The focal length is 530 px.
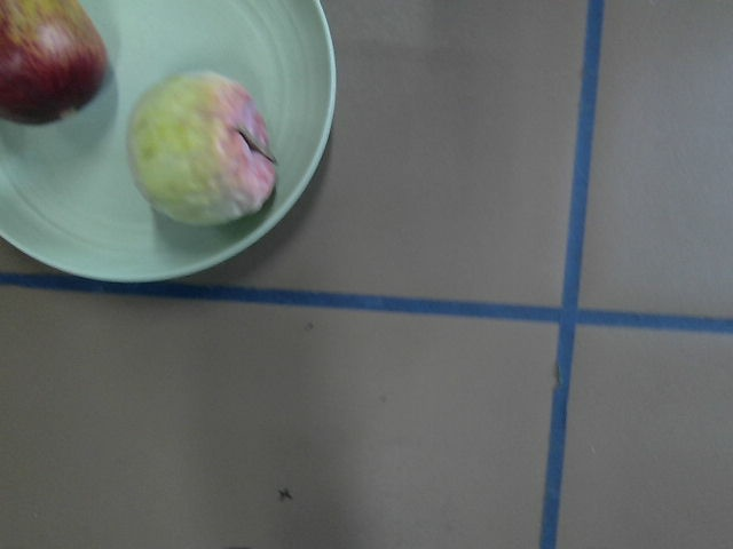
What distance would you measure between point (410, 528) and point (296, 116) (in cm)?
26.2

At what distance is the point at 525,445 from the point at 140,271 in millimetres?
253

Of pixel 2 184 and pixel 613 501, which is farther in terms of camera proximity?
pixel 613 501

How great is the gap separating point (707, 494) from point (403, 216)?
0.853 ft

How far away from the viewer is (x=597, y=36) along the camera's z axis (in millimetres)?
324

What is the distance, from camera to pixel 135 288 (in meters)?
0.326

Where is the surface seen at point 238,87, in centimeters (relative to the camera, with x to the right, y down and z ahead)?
(-6.6, -9.5, 27.0)

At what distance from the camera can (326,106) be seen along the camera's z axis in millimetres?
295

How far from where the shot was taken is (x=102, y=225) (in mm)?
314

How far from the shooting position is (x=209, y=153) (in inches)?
9.86

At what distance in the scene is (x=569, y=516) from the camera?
1.090 ft

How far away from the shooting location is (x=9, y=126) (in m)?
0.312

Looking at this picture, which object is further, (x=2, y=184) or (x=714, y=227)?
(x=714, y=227)

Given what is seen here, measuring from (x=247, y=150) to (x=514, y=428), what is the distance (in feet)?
0.751

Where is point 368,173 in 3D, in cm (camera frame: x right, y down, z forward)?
(0.0, -6.1, 32.5)

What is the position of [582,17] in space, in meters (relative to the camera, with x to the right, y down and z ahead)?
(0.131, -0.156, 0.324)

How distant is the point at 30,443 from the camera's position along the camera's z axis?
328mm

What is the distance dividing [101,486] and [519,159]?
1.081ft

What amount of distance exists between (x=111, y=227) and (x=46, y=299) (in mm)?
65

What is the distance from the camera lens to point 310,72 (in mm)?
302

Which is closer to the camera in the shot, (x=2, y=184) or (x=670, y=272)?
(x=2, y=184)
